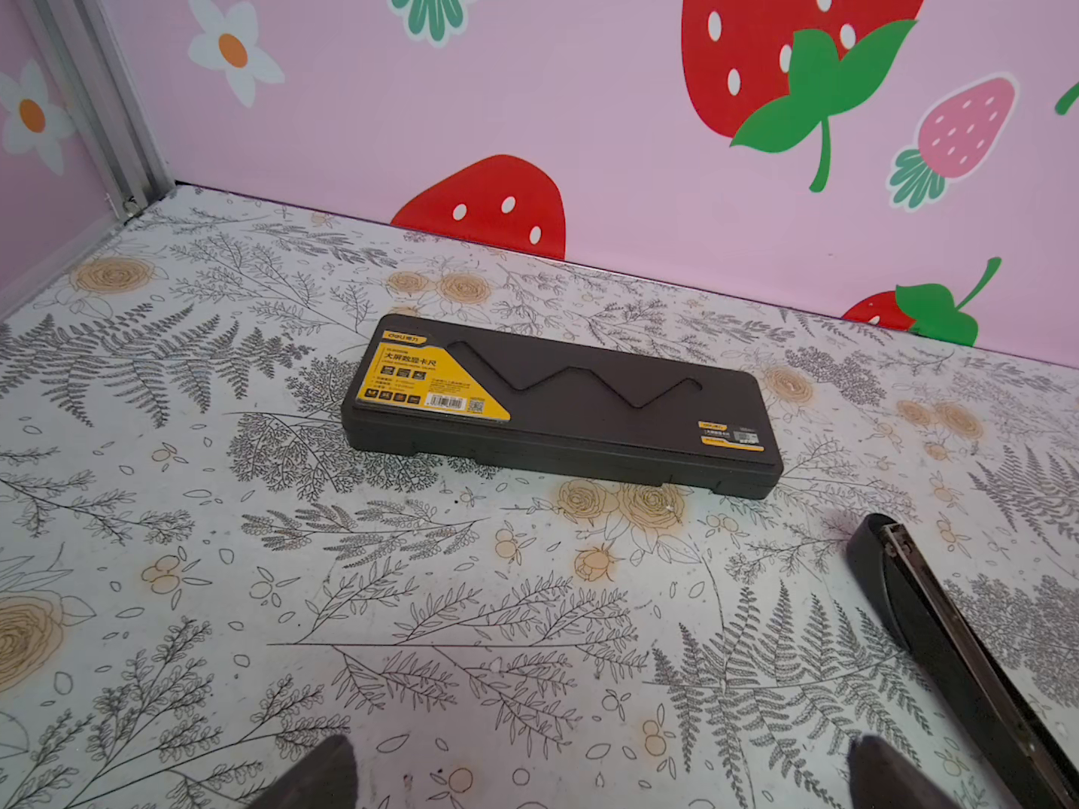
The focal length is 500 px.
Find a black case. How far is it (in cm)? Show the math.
Pixel: (615, 415)
Opposite edges: (353, 379), (771, 430)
Size in the image = √((771 - 353)² + (430 - 379)²) = 421 px
True size ≈ 24.4 cm
Distance = focal length × true size / size in the image = 500 × 24.4 / 421 = 29.0 cm
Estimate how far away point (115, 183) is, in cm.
40.5
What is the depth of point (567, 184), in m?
0.44
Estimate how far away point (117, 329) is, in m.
0.30
